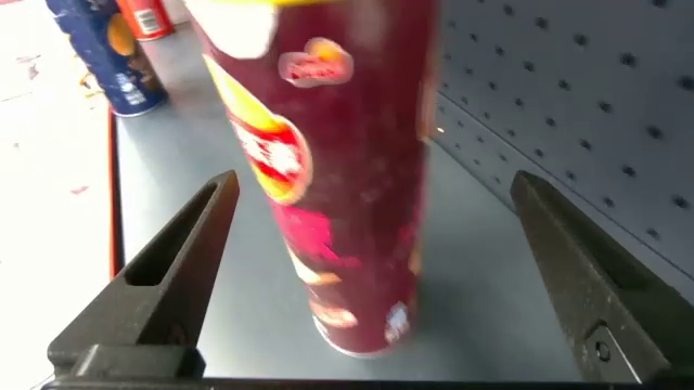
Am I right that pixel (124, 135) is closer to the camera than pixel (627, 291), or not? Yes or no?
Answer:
no
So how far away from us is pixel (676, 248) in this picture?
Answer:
0.189 m
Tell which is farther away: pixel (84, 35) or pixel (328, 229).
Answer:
pixel (84, 35)
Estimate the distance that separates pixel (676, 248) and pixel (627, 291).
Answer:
0.160 m
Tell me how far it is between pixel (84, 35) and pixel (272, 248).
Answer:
0.303 m
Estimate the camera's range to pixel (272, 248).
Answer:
0.285 m
